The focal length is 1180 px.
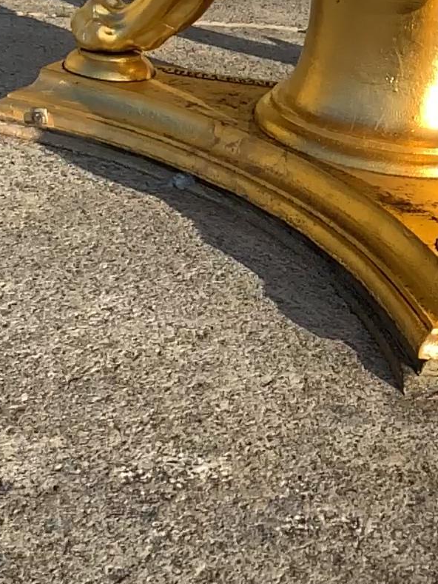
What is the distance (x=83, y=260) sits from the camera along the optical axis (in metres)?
1.12

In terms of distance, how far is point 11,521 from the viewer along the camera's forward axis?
2.52 feet

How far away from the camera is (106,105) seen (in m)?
1.40

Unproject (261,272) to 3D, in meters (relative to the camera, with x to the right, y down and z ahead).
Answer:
(0.04, -0.02, 1.13)

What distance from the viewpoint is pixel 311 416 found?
909 mm

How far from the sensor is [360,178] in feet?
3.87

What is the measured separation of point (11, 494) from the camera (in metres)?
0.79

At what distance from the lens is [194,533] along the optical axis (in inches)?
30.4

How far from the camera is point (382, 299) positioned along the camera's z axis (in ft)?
3.42

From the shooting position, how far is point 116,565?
740 millimetres

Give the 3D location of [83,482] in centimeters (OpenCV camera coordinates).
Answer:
(-9, 13, 81)

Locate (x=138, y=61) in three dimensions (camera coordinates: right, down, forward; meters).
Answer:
(-0.10, -0.28, 1.44)
